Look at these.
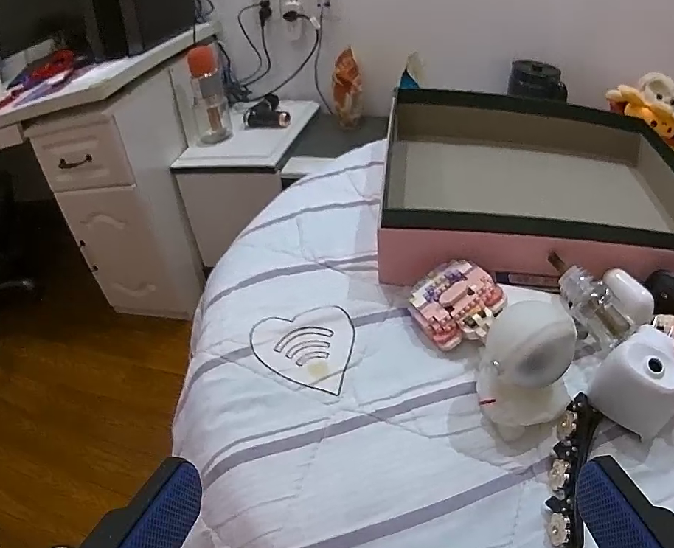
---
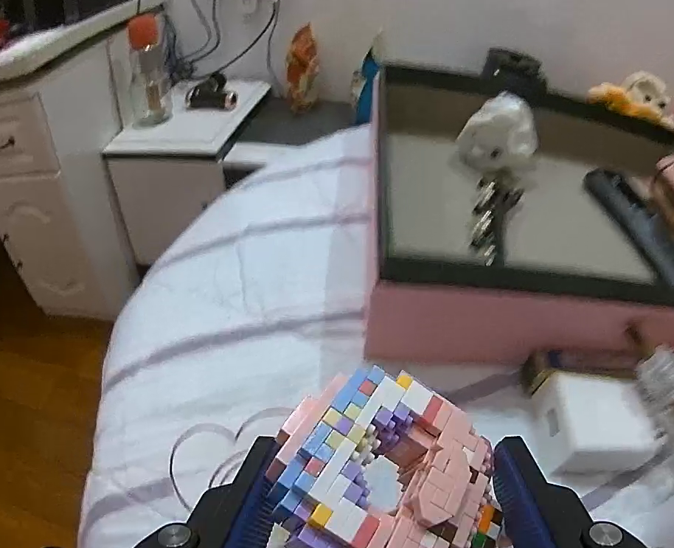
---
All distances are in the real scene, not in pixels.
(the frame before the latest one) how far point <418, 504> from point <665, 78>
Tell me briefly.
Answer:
The Euclidean distance from point <418, 504> to point <665, 78> measures 111.6cm.
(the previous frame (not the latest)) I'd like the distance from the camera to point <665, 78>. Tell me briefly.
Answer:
The distance from the camera to point <665, 78> is 80.0cm.
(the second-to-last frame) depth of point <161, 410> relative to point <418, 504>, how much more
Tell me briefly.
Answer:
With point <418, 504> set to zero depth, point <161, 410> sits at 89.9cm.
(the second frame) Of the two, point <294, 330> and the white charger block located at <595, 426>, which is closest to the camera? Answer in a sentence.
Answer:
Between point <294, 330> and the white charger block located at <595, 426>, the one more in the foreground is the white charger block located at <595, 426>.
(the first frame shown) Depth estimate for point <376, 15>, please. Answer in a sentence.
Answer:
From the look of it, point <376, 15> is 110.1cm from the camera.
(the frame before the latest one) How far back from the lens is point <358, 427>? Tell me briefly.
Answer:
The distance between the lens and point <358, 427> is 22.8cm.
